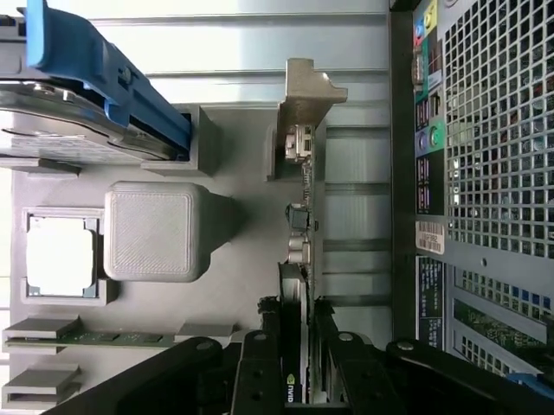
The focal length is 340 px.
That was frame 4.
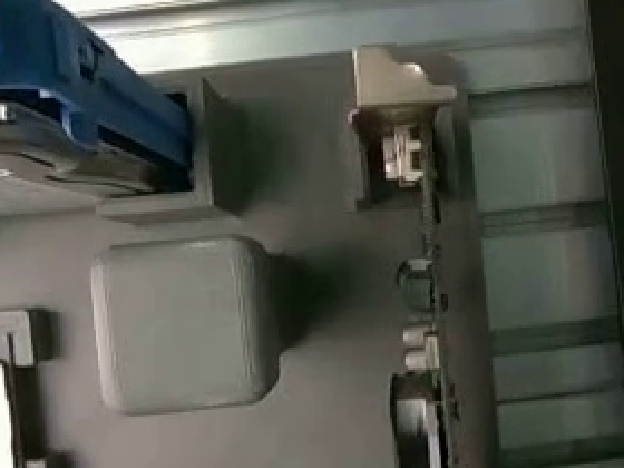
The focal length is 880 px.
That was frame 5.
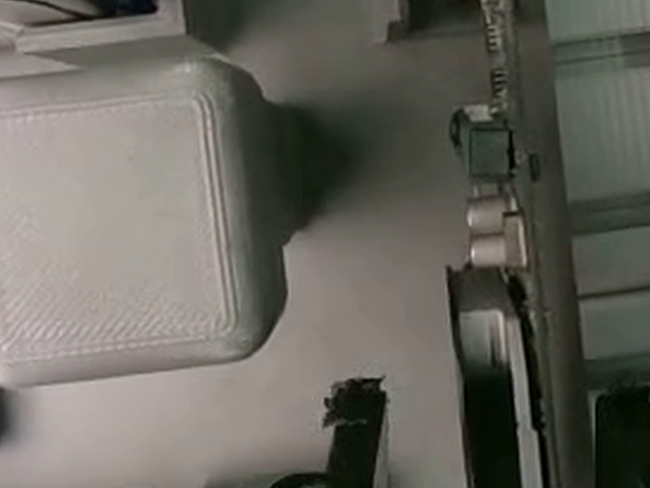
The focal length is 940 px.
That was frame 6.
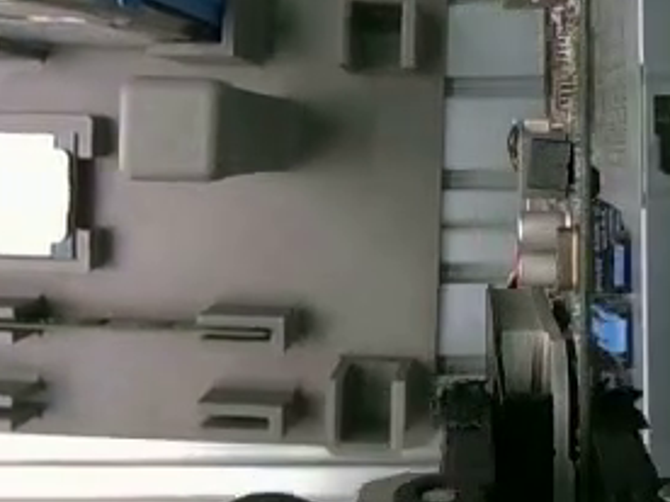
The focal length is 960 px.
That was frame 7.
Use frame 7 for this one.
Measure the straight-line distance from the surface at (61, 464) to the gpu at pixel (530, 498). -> 34.5 cm.
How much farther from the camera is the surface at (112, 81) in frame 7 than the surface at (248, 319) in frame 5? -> 26.9 cm.
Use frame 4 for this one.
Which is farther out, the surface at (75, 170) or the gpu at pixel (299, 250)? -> The surface at (75, 170).
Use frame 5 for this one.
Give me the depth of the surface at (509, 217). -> 28.9 cm.
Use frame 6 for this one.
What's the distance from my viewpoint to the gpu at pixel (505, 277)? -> 15.5 cm.
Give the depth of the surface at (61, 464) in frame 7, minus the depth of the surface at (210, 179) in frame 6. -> 36.2 cm.
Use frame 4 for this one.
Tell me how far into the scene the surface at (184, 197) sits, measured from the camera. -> 9.3 cm.
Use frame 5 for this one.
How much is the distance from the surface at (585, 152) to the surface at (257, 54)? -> 11.4 cm.
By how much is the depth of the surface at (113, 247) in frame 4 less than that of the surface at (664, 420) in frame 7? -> 14.1 cm.
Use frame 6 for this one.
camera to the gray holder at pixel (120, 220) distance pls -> 8.7 cm.
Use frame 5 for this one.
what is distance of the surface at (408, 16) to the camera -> 29.5 cm.
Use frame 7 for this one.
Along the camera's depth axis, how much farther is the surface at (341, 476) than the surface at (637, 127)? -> 19.0 cm.
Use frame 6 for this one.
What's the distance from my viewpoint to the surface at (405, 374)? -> 23.2 cm.
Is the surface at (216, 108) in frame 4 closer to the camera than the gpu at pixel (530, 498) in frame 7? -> No.
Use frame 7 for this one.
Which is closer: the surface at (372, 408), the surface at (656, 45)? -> The surface at (656, 45).
